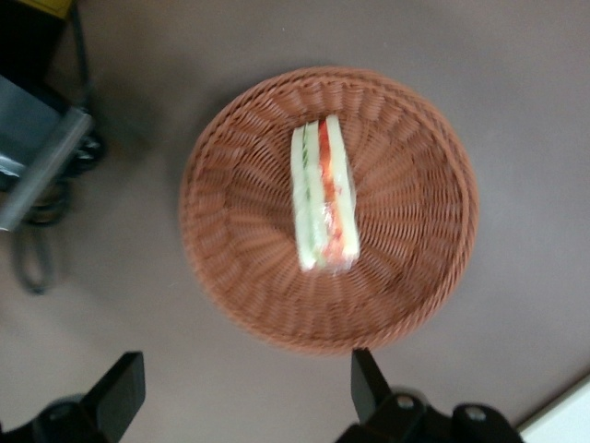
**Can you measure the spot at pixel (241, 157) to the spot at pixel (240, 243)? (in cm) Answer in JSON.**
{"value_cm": 9.6}

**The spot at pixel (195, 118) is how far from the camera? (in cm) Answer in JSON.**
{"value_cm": 38.5}

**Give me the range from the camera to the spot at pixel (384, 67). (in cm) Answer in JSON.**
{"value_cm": 35.8}

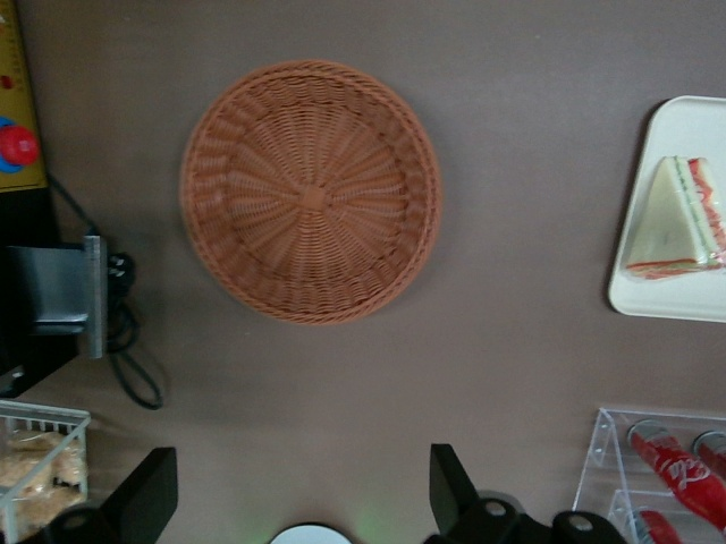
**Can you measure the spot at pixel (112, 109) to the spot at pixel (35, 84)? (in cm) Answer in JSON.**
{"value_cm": 9.1}

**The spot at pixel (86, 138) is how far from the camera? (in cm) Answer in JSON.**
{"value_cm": 53.3}

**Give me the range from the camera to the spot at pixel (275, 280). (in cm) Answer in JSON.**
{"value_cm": 55.4}

